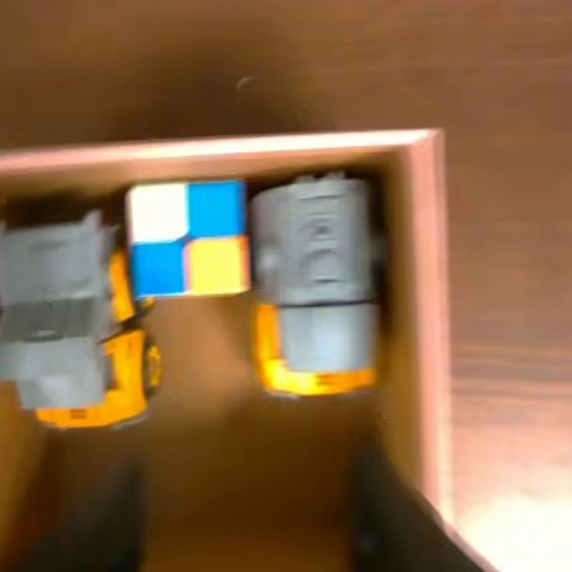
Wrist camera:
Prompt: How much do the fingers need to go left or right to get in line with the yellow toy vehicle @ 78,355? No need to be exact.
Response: 6 cm to the left, more or less.

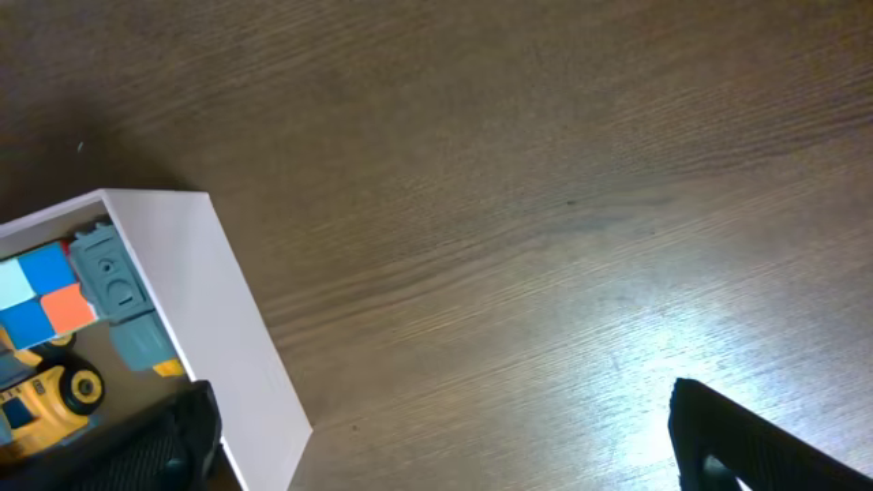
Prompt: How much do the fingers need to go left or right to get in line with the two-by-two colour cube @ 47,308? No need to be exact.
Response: 22 cm to the left, more or less.

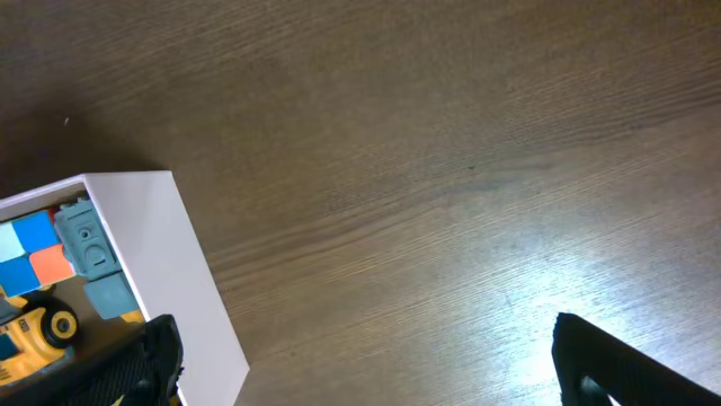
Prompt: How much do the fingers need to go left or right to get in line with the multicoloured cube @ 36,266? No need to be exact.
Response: 23 cm to the left, more or less.

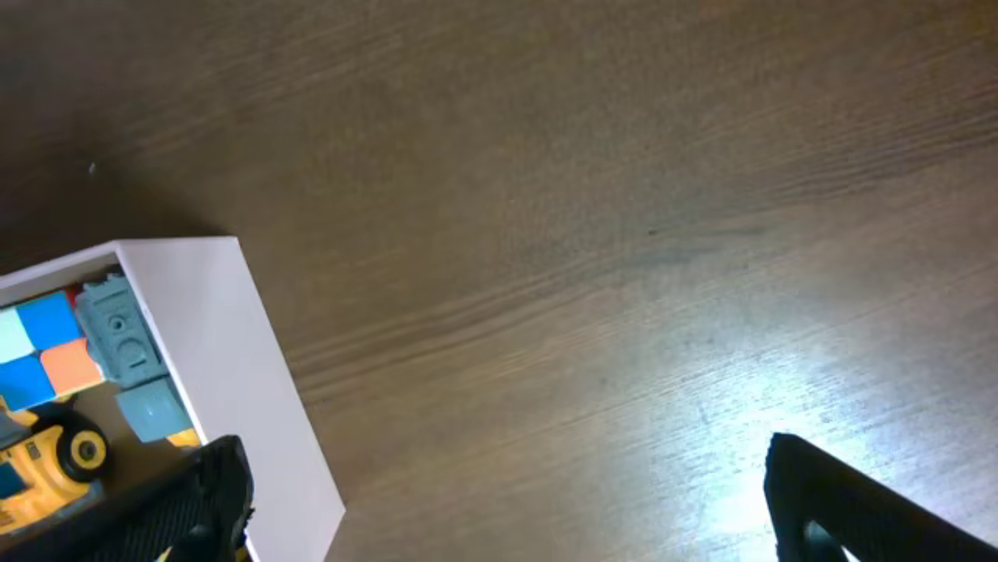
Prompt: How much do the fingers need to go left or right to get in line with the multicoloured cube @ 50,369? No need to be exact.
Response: 22 cm to the left, more or less.

